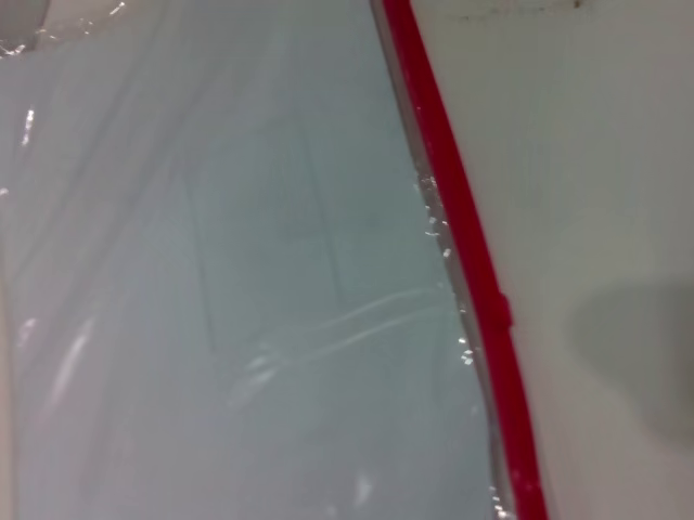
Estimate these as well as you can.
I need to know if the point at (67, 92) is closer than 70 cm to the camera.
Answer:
Yes.
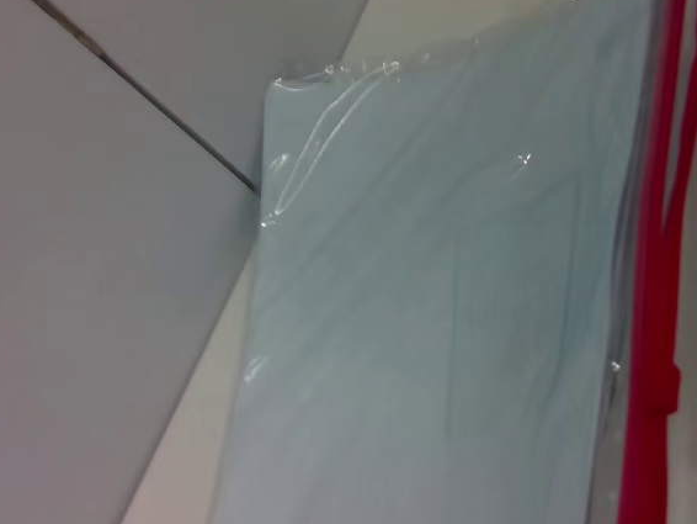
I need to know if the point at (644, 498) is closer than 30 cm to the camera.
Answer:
Yes.
